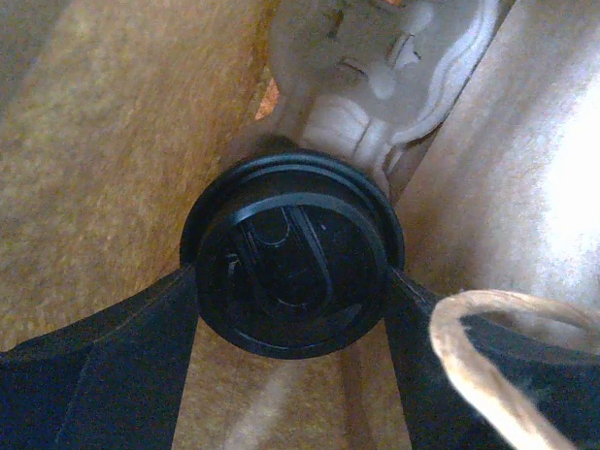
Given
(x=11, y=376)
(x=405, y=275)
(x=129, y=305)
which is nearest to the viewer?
(x=11, y=376)

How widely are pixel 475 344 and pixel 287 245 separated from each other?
0.07 m

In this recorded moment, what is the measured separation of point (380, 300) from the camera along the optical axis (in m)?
0.14

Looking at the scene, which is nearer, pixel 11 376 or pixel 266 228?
pixel 11 376

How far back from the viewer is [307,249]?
0.14 metres

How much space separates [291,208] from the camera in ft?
0.42

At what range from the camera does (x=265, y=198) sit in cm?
12.4

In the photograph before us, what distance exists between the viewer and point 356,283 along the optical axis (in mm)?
139

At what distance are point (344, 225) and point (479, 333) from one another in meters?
0.06

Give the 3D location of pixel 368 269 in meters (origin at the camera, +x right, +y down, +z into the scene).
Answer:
(0.024, 0.016, 0.136)

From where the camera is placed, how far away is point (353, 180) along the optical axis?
5.44 inches

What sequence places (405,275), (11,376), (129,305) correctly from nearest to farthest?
(11,376), (129,305), (405,275)

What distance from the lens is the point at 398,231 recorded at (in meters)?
0.14

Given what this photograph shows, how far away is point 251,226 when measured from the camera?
0.435 ft

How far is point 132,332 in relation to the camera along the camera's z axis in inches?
3.24

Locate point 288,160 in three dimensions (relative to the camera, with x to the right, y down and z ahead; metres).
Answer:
(-0.004, -0.023, 0.138)

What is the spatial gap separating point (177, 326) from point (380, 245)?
7.1 centimetres

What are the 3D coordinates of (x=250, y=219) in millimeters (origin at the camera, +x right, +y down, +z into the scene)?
(-17, -2, 131)

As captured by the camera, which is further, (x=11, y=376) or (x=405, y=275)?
(x=405, y=275)

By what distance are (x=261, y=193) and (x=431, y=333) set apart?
0.07 m

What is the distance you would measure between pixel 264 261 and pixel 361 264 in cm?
3.5

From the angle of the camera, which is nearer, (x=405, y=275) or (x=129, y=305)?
(x=129, y=305)

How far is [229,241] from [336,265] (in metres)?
0.04
